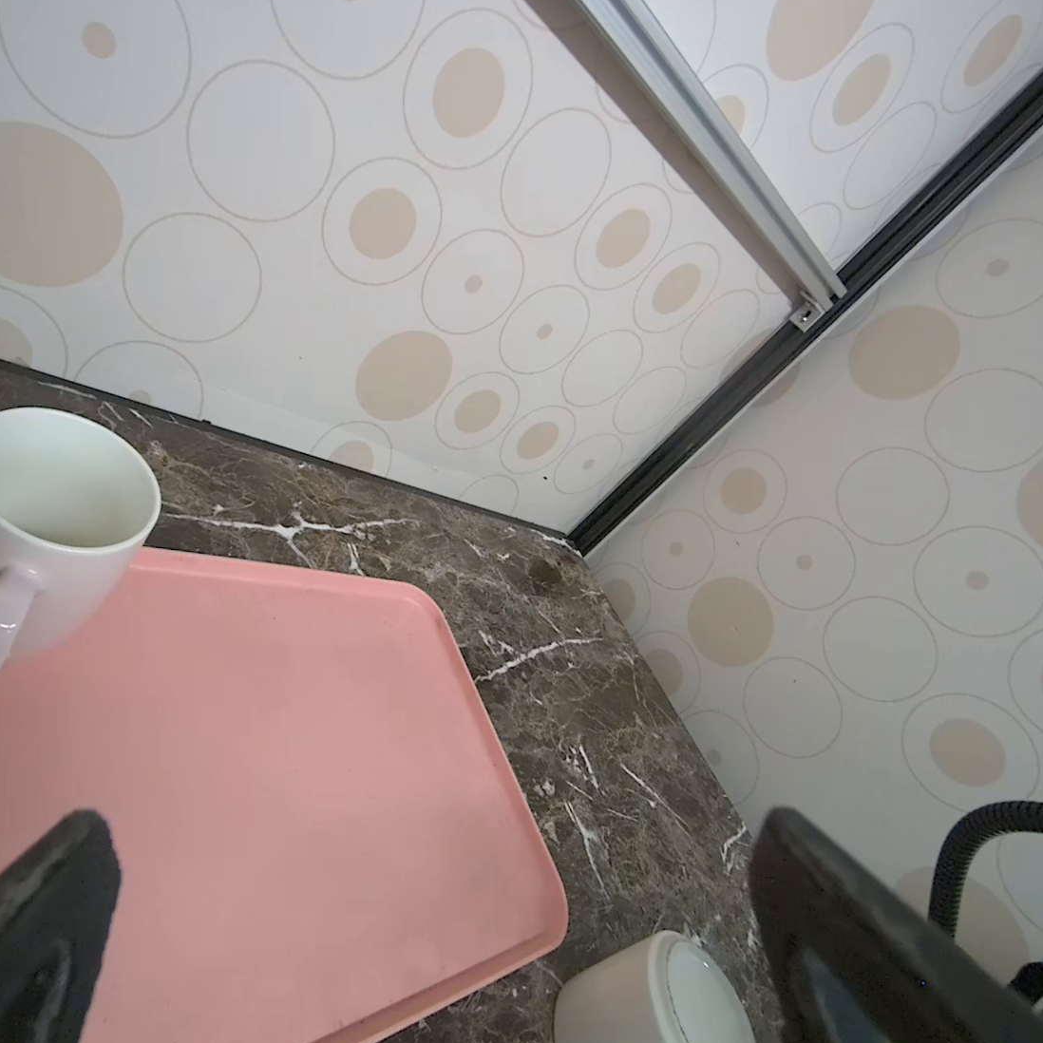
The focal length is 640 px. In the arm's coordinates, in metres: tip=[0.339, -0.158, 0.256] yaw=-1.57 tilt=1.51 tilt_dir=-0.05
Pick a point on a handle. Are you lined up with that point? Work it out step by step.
Handle: pixel (15, 590)
Spot straight below the gripper: below the picture
Gap right in the picture ≈ -0.083 m
Gap up in the picture ≈ 0.140 m
Picture right, in the arm's axes = (cos(yaw), sin(yaw)) = (cos(-1.57), sin(-1.57)) = (0.001, -1.000)
Picture up, in the arm's axes = (-sin(yaw), cos(yaw)) = (1.000, 0.001)
Move = gap right * picture right + gap up * picture up = -0.083 * (0.001, -1.000) + 0.140 * (1.000, 0.001) = (0.140, 0.083) m
Goal = tip + move = (0.339, -0.158) + (0.140, 0.083) = (0.479, -0.075) m
Distance to move = sqrt(0.140^2 + 0.083^2) = 0.163 m
Lined up (within 0.02 m)? 0.163 >= 0.02, so no
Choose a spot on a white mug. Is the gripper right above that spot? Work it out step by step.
White mug: pixel (47, 515)
Spot straight below the gripper: below the picture
Gap right in the picture ≈ -0.098 m
Gap up in the picture ≈ 0.222 m
Picture right, in the arm's axes = (cos(yaw), sin(yaw)) = (cos(-1.57), sin(-1.57)) = (0.001, -1.000)
Picture up, in the arm's axes = (-sin(yaw), cos(yaw)) = (1.000, 0.001)
Move = gap right * picture right + gap up * picture up = -0.098 * (0.001, -1.000) + 0.222 * (1.000, 0.001) = (0.222, 0.098) m
Goal = tip + move = (0.339, -0.158) + (0.222, 0.098) = (0.561, -0.060) m
Distance to move = sqrt(0.222^2 + 0.098^2) = 0.243 m
Lined up (within 0.02 m)? 0.243 >= 0.02, so no
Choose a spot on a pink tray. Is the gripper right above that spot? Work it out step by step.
Pink tray: pixel (256, 712)
Spot straight below the gripper: below the picture
Gap right in the picture ≈ 0.054 m
Gap up in the picture ≈ 0.211 m
Picture right, in the arm's axes = (cos(yaw), sin(yaw)) = (cos(-1.57), sin(-1.57)) = (0.001, -1.000)
Picture up, in the arm's axes = (-sin(yaw), cos(yaw)) = (1.000, 0.001)
Move = gap right * picture right + gap up * picture up = 0.054 * (0.001, -1.000) + 0.211 * (1.000, 0.001) = (0.211, -0.054) m
Goal = tip + move = (0.339, -0.158) + (0.211, -0.054) = (0.550, -0.212) m
Distance to move = sqrt(0.211^2 + (-0.054)^2) = 0.218 m
Lined up (within 0.02 m)? 0.218 >= 0.02, so no
